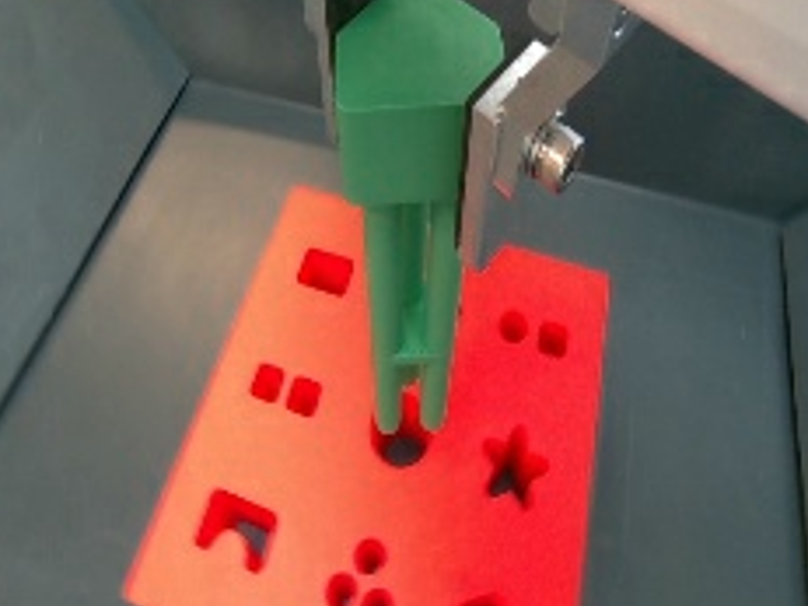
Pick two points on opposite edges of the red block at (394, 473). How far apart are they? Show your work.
Actual size ≈ 23.0 cm
Opposite edges: (196, 417), (586, 527)
Size in pixels = √((586 − 196)² + (527 − 417)²) = 405 px
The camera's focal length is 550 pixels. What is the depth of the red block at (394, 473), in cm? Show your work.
Depth = focal length × actual size / size in pixels = 550 × 23.0 / 405 = 31.2 cm
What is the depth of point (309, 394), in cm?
34.8
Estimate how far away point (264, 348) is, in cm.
34.9
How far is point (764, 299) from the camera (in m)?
0.401
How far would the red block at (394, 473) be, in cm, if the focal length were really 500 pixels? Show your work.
Depth = focal length × actual size / size in pixels = 500 × 23.0 / 405 = 28.4 cm
